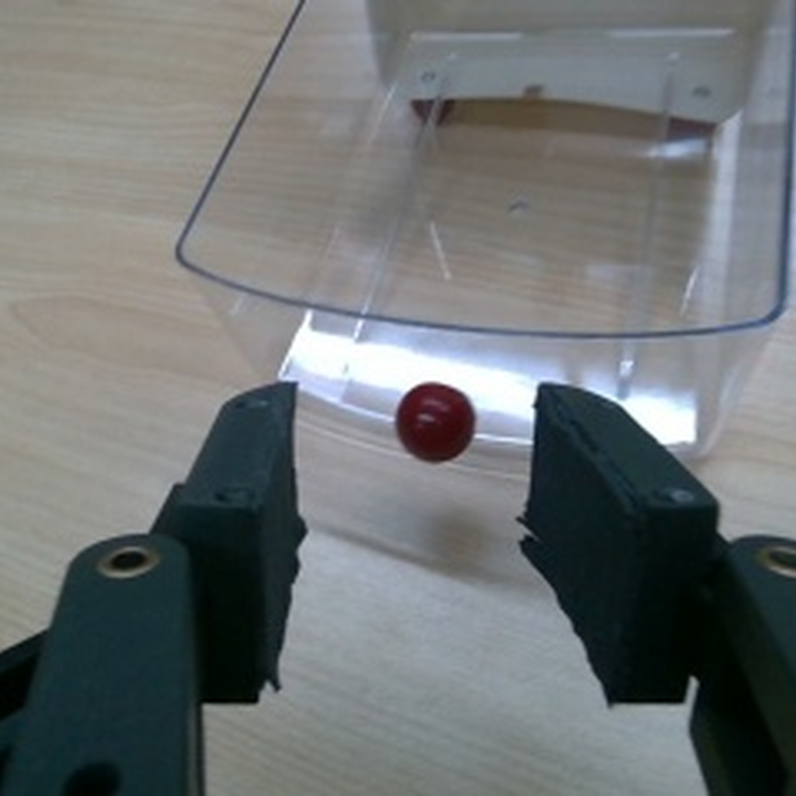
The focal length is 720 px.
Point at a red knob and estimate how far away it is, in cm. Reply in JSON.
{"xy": [436, 419], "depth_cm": 15.1}
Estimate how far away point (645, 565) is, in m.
0.07
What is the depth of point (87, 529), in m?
0.19
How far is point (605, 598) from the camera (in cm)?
7.7
